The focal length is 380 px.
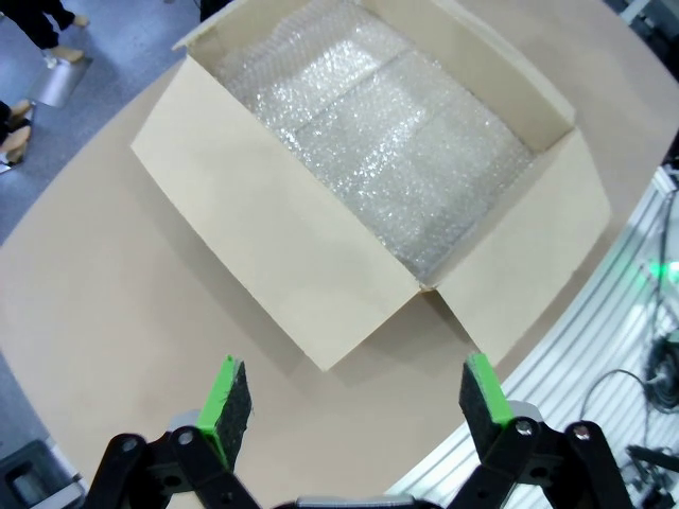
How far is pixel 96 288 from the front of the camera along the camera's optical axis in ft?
1.359

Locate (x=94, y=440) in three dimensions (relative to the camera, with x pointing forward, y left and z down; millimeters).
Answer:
(386, 313, 231)

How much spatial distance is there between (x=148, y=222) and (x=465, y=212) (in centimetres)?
37.7

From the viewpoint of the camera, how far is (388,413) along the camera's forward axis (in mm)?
404

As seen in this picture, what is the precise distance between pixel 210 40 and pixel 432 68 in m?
0.278

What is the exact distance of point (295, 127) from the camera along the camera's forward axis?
429 millimetres

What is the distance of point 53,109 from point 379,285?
1.955 metres

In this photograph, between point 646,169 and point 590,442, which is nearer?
point 590,442

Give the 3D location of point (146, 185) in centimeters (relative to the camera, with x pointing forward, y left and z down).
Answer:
(43.5, 24.0, -9.5)

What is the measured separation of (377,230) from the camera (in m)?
0.415

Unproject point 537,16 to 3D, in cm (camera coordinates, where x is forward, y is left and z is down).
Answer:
(48.9, -33.1, -40.7)

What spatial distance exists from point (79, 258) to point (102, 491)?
450mm

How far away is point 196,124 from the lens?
362 millimetres

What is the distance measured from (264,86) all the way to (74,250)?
0.324 m

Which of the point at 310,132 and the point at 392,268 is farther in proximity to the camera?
the point at 310,132

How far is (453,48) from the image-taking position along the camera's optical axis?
1.341ft

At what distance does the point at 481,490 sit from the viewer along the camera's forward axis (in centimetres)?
7.0

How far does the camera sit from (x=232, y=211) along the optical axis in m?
0.363

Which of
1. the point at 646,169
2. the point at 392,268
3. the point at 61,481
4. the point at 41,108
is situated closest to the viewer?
the point at 392,268

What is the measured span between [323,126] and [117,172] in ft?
0.898

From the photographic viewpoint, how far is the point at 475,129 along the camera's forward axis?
17.33 inches

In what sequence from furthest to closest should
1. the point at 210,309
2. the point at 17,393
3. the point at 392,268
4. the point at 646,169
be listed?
the point at 17,393, the point at 646,169, the point at 210,309, the point at 392,268

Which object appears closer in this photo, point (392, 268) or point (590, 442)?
point (590, 442)
